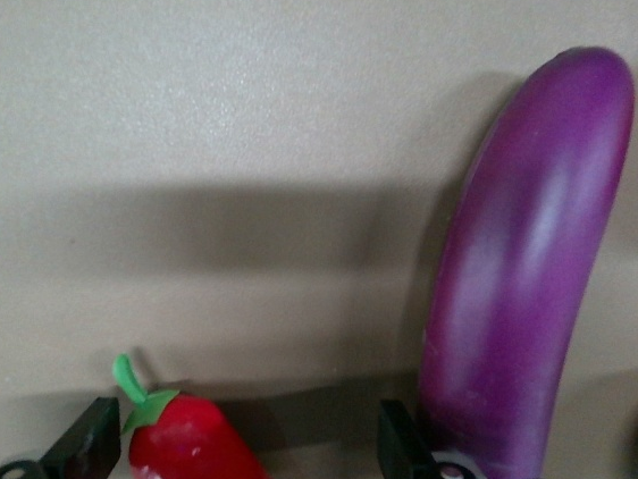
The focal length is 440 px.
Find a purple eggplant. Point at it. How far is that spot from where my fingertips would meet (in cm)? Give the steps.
Where the fingertips would meet: at (250, 408), depth ≈ 16.4 cm
Purple eggplant: at (530, 217), depth ≈ 11.4 cm
Forward = object depth - fingertip depth = 11.4 - 16.4 = -5.0 cm
Right of the fingertips ≈ 7.6 cm
Down from the fingertips ≈ -6.9 cm
Straight-line distance = √(forward² + right² + down²) = √((-5.0)² + 7.6² + (-6.9)²) = 11.4 cm
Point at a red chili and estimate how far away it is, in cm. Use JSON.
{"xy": [192, 463], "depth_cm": 13.1}
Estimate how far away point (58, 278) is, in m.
0.14
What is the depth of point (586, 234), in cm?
11.5
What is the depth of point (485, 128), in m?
0.14
